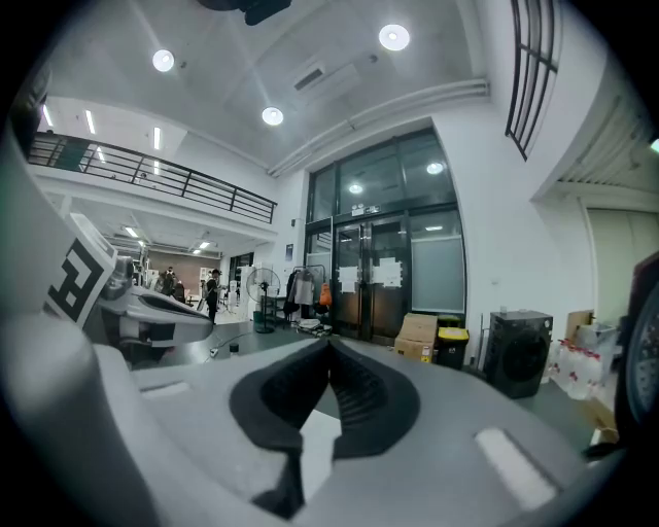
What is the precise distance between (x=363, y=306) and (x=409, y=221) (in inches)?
71.53

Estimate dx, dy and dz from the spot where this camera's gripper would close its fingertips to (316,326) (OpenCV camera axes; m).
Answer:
(-0.304, 1.305, 3.102)

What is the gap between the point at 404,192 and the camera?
8.815 feet

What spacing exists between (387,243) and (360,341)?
1977mm

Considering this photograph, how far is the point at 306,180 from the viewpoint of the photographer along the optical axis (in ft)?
13.64

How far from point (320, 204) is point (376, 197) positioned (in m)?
1.60

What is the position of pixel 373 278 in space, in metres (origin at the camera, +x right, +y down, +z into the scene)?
(0.814, 0.271, 2.906)

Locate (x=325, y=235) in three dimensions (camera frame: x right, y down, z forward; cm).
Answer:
(-12.5, -72.2, 376.4)

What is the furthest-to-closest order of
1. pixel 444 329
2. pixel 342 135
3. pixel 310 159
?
pixel 310 159 → pixel 342 135 → pixel 444 329

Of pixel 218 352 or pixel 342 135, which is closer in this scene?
pixel 218 352

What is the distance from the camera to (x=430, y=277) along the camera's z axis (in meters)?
2.31

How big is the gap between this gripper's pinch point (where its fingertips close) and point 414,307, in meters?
2.81

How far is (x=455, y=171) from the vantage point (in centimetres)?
188.2

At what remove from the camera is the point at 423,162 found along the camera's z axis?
2472 mm

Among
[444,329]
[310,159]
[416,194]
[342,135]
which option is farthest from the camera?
[310,159]

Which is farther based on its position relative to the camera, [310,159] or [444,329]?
[310,159]

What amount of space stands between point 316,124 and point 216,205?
3.19 m

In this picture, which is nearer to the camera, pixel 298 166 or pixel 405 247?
pixel 405 247

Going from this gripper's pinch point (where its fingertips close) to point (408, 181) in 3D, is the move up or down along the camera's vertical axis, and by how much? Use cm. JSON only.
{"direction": "up", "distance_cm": 168.5}

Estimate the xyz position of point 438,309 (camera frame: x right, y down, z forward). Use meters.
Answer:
(1.754, 0.736, 2.182)

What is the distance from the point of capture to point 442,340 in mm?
1589

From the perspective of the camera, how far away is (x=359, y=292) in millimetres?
3029

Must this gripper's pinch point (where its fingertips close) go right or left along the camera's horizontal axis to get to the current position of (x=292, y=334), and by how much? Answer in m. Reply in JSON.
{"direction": "left", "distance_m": 0.816}

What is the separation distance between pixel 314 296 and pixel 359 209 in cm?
220.0

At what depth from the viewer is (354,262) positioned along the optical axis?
317.6 cm

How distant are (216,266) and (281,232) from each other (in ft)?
14.96

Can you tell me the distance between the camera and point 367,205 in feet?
10.40
